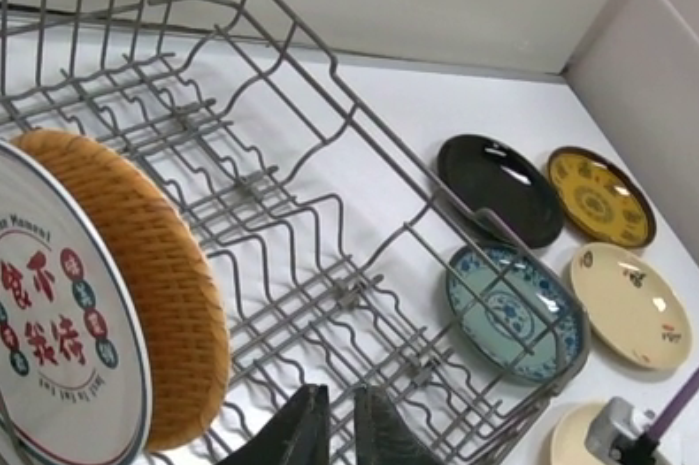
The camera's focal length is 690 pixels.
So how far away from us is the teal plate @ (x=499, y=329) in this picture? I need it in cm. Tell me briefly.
Relative to the camera, the teal plate @ (x=499, y=329) sits at a depth of 60.0 cm.
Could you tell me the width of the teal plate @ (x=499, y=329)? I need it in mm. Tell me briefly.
In reality, the teal plate @ (x=499, y=329) is 142 mm wide.
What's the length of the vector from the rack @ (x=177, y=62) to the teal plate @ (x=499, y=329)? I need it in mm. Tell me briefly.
The teal plate @ (x=499, y=329) lies at a distance from the rack @ (x=177, y=62) of about 370 mm.
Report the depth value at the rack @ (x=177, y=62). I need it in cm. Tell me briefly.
The distance between the lens and the rack @ (x=177, y=62) is 61.2 cm.
